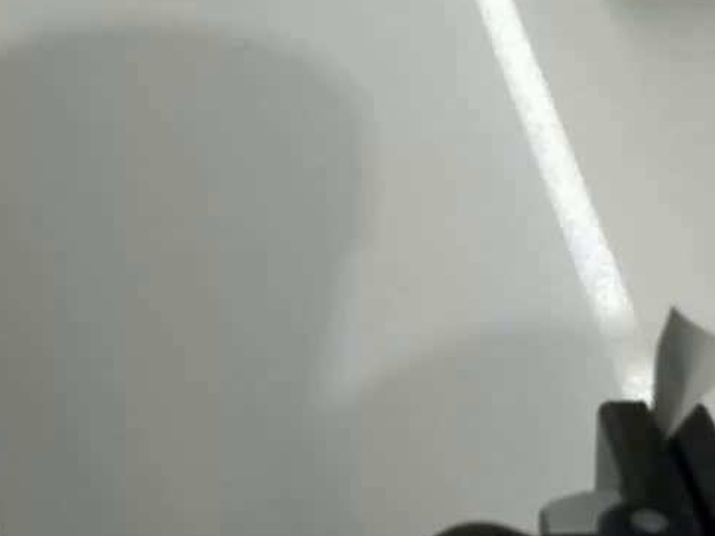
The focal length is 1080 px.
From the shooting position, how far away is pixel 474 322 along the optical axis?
34.4cm

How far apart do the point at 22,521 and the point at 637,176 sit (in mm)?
224

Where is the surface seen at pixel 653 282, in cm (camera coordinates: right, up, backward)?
(9.6, -0.5, -34.3)

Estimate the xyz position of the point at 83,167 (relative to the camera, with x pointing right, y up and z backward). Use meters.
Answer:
(-0.093, 0.034, -0.387)

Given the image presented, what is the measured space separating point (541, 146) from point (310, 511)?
5.74 inches

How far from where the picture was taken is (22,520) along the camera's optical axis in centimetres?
33.2

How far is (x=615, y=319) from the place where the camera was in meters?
0.339

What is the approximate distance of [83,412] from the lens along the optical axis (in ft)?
1.135

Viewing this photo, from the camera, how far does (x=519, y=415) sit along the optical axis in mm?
329

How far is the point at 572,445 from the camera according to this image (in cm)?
32.2

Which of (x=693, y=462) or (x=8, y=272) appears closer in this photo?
(x=693, y=462)

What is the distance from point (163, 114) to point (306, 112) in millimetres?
50

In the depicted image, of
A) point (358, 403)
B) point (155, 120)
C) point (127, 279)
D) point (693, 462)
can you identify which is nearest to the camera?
point (693, 462)

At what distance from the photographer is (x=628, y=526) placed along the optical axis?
0.402 ft

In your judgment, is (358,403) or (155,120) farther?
(155,120)

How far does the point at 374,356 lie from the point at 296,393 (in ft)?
0.089

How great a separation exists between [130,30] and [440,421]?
0.189 meters

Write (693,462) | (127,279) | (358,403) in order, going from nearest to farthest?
(693,462)
(358,403)
(127,279)

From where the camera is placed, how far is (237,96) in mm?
393

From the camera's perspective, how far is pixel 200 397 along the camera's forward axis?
343 mm

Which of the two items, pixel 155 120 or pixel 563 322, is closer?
pixel 563 322

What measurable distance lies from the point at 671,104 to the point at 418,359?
0.420 feet

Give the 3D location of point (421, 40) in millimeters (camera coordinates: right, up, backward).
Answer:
(24, 81, -396)
